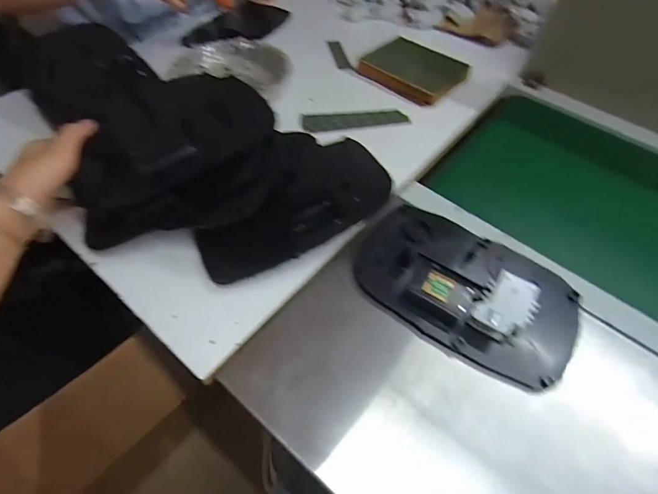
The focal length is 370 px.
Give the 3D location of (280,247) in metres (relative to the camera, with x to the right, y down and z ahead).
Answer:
(-0.053, 0.000, 0.399)

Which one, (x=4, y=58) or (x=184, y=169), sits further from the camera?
(x=4, y=58)

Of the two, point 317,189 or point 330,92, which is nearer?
point 317,189

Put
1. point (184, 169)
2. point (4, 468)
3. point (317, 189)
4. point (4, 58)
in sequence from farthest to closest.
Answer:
point (4, 58), point (4, 468), point (317, 189), point (184, 169)

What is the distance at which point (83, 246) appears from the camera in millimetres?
423

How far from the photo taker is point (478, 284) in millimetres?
376

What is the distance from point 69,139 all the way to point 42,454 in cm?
43.6

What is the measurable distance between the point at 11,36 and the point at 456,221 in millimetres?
1443

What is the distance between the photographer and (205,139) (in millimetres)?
403

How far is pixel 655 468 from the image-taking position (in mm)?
378

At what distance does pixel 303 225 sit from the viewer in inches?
16.27

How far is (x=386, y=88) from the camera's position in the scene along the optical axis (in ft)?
2.035

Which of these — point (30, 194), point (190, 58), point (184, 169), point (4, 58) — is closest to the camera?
point (30, 194)

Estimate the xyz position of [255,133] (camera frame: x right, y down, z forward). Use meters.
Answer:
(-0.082, -0.126, 0.413)

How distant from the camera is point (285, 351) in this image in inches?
14.19

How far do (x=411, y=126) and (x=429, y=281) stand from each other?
29.0 centimetres

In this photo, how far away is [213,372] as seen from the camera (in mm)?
346

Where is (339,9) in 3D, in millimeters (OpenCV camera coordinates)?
(23, -513, 802)

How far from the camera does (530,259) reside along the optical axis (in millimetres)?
418

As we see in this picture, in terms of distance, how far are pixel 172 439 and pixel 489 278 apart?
91.7 cm

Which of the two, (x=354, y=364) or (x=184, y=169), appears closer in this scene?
(x=354, y=364)

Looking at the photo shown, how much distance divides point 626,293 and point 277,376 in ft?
1.971

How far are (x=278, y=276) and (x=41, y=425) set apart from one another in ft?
1.328
